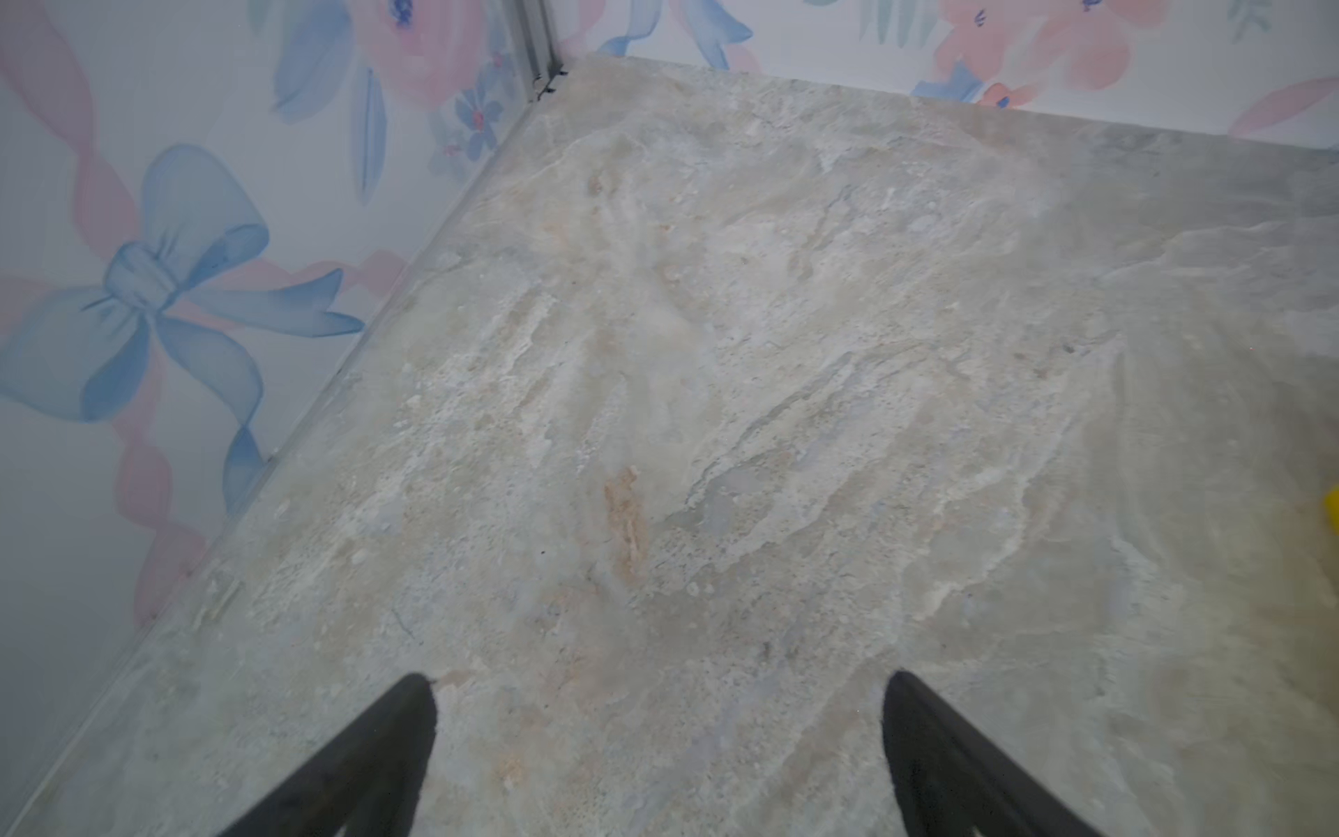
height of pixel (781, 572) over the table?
0 mm.
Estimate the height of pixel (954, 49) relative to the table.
23 mm.
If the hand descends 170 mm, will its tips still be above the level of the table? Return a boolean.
False.
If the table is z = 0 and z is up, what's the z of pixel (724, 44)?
15 mm.
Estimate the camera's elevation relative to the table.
232 mm.
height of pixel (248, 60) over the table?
113 mm.
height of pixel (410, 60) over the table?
64 mm.
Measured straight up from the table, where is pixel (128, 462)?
28 mm.
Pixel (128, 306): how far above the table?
73 mm.
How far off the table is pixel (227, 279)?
50 mm.
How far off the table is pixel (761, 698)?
0 mm.
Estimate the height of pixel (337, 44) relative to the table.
95 mm.
